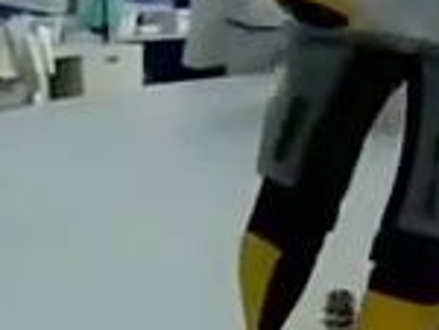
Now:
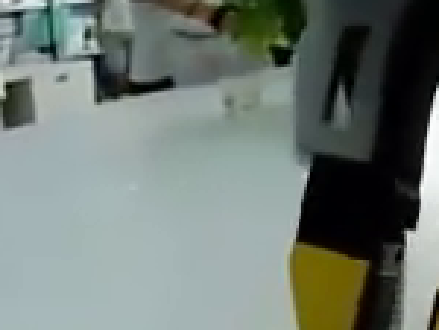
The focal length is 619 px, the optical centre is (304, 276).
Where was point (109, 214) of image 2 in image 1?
[158, 185]
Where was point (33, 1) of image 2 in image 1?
out of view
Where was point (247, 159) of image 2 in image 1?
hidden
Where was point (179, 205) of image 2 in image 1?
[229, 183]
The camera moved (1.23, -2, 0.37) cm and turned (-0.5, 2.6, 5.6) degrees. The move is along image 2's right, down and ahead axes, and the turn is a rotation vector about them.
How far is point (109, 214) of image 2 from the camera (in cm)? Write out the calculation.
Same point in image 1: (158, 185)
Lens distortion: too large to triangulate
Estimated depth: about 59.5 cm
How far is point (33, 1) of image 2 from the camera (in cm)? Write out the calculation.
Same point in image 1: out of view, so can't triangulate
Estimated depth: about 351.0 cm
